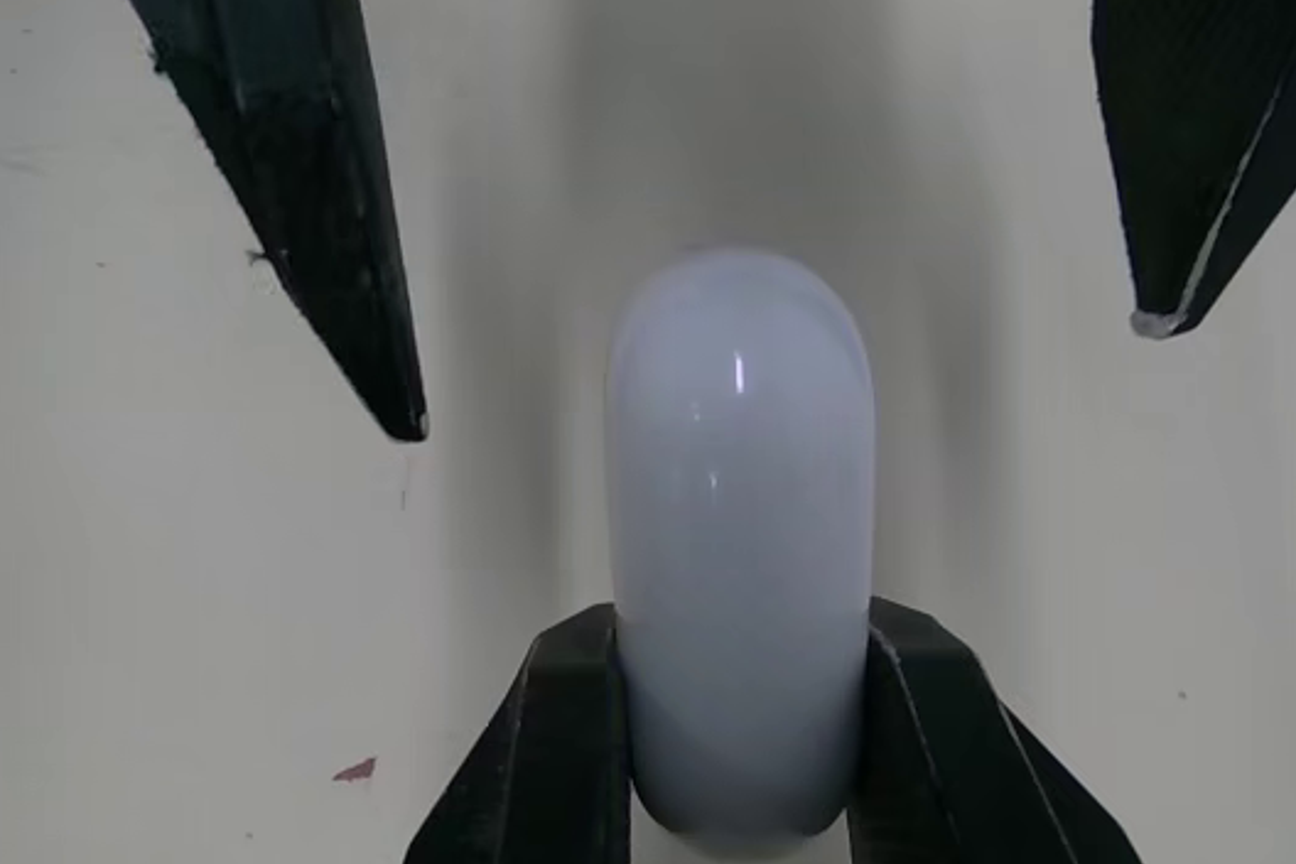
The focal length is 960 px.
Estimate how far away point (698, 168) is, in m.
0.174
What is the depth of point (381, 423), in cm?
8.2
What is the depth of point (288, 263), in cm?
7.5
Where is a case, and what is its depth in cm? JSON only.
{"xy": [742, 558], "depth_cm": 6.9}
